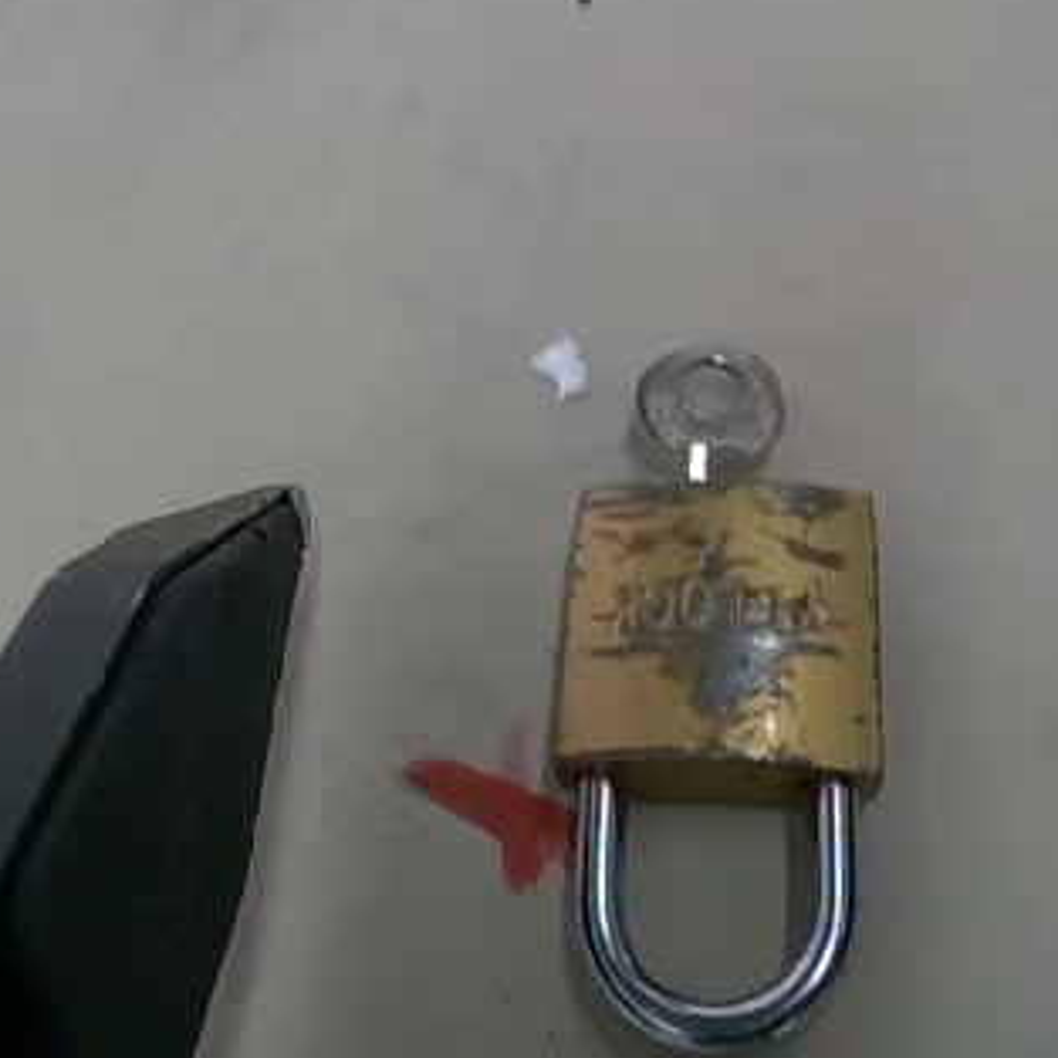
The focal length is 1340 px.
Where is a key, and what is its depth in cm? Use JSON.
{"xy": [711, 403], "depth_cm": 11.6}
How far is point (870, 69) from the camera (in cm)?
14.0
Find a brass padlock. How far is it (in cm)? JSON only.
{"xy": [718, 640], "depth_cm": 9.6}
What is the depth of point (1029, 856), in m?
0.097
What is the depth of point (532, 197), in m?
0.133
